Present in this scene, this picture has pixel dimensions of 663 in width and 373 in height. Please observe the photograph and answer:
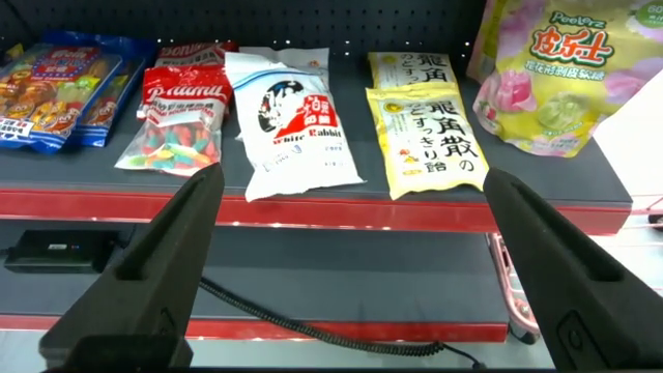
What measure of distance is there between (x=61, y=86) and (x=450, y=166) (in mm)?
440

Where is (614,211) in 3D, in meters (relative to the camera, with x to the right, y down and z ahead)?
(0.289, 0.019, 0.345)

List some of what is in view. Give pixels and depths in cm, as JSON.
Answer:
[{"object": "white bag", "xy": [290, 120], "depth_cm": 34.7}, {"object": "yellow-green bag", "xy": [428, 130], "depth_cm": 36.7}]

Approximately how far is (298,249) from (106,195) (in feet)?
1.162

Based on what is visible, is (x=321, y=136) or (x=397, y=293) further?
(x=397, y=293)

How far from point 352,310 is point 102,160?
41.7 centimetres

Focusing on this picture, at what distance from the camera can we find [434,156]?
0.349 meters

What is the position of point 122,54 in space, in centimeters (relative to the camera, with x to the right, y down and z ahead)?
(-26.8, -18.0, 44.0)

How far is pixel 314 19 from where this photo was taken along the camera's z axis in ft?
1.446

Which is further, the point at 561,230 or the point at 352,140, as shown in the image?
the point at 352,140

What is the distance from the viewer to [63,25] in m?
0.454

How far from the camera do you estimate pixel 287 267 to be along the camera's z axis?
0.612m

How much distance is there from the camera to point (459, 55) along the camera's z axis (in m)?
0.469

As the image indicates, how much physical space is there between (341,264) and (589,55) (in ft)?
1.492

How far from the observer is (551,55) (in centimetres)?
32.0

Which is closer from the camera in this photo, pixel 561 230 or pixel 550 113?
pixel 561 230

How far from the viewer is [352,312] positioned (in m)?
0.566

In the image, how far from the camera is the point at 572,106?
0.333 meters
